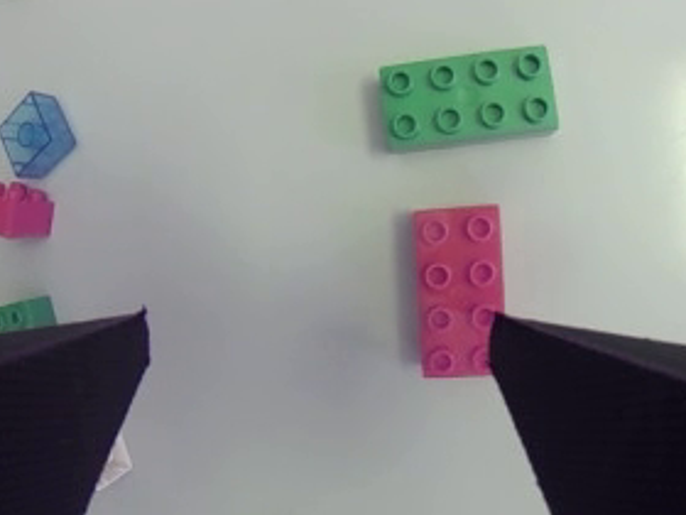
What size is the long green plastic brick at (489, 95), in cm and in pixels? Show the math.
Physical size: about 6.3 cm
Edge pixels: (382, 109), (552, 87)
Size in pixels = sqrt((552 - 382)^2 + (109 - 87)^2) = 171 px
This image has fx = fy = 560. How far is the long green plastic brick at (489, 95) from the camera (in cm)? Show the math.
Distance = focal length * physical size / size in pixels = 560 * 6.3 / 171 = 20.6 cm
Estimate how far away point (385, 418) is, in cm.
21.8
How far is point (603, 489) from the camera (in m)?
0.068
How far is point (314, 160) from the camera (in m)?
0.229
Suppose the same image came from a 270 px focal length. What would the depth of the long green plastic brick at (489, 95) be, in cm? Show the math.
Distance = focal length * physical size / size in pixels = 270 * 6.3 / 171 = 9.9 cm
